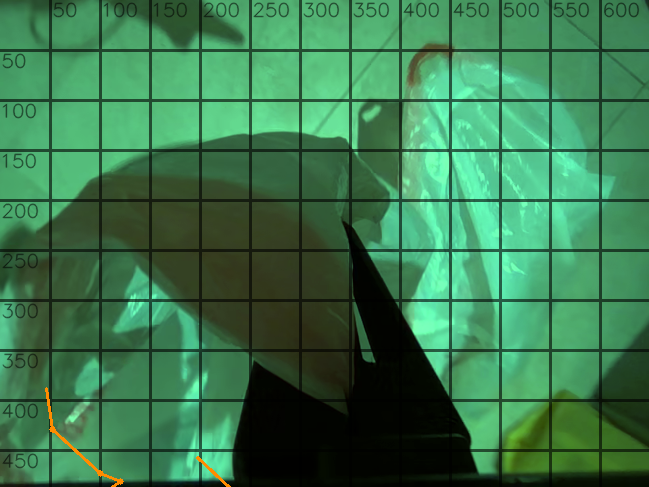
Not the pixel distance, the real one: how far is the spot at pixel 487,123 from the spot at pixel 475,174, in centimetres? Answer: 3.7 cm
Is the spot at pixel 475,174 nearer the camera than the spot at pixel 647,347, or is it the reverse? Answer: The spot at pixel 475,174
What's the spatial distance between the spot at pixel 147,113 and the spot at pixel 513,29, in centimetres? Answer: 49.3 cm
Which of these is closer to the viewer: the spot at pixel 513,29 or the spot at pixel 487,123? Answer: The spot at pixel 487,123
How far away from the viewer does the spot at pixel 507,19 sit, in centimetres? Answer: 58.3 cm
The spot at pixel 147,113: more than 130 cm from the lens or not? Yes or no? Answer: No
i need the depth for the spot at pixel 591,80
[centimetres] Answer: 58.7 cm
